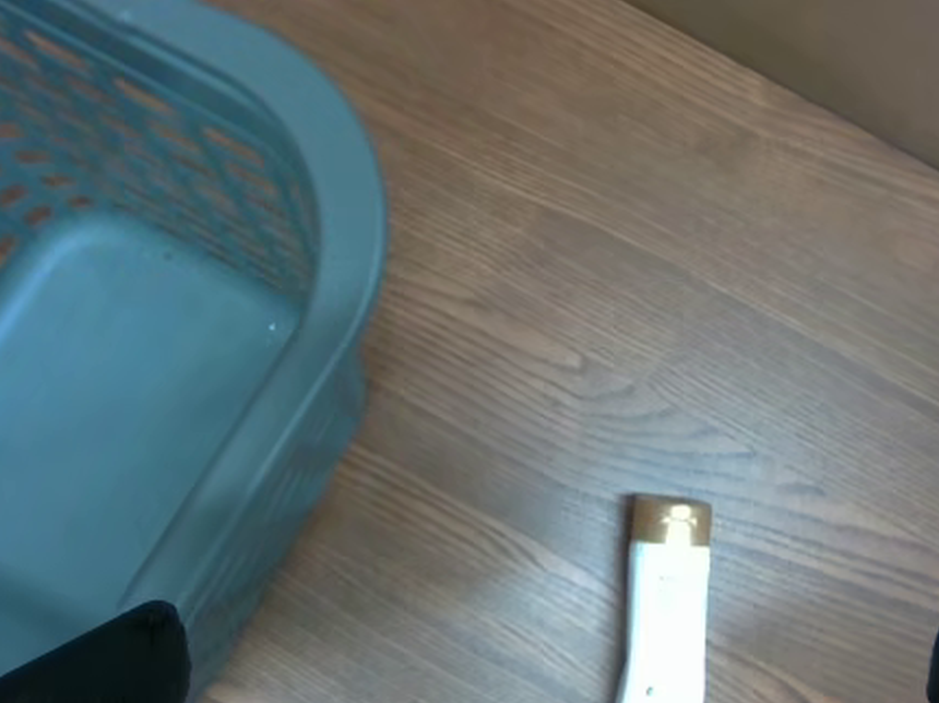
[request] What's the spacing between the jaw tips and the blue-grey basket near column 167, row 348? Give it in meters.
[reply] Estimated at 0.429 meters.
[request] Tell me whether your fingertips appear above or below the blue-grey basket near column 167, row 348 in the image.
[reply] In the image, the fingertips are below the blue-grey basket near column 167, row 348.
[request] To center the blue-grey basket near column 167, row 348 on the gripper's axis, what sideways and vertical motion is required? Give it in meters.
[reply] You'd move 0.240 meters left and 0.098 meters down.
